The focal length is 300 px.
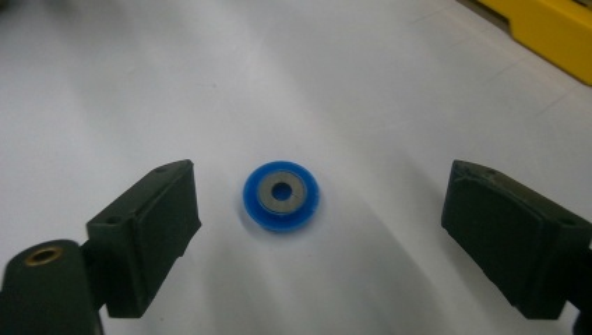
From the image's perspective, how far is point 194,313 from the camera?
0.100 metres

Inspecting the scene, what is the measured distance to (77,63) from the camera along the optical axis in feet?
0.513

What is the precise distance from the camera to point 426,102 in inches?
6.10

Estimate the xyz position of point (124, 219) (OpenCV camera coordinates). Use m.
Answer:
(-0.035, 0.011, 0.061)

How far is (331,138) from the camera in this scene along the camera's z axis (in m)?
0.140

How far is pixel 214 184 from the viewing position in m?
0.125

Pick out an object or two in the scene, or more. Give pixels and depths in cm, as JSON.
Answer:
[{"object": "blue wheel", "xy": [281, 194], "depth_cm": 12.0}]

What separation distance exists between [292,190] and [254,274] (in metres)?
0.033

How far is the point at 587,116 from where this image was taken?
6.08 inches

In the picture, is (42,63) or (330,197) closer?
(330,197)

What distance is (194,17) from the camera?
0.182m

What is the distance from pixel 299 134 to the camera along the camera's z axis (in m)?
0.140

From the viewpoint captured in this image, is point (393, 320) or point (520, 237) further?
point (393, 320)

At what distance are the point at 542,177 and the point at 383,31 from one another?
11.5 cm

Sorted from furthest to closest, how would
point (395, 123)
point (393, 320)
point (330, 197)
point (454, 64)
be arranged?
point (454, 64), point (395, 123), point (330, 197), point (393, 320)

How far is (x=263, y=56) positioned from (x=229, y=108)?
0.041 meters

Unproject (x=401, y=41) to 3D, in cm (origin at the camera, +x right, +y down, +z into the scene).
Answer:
(6.3, -7.5, 18.0)
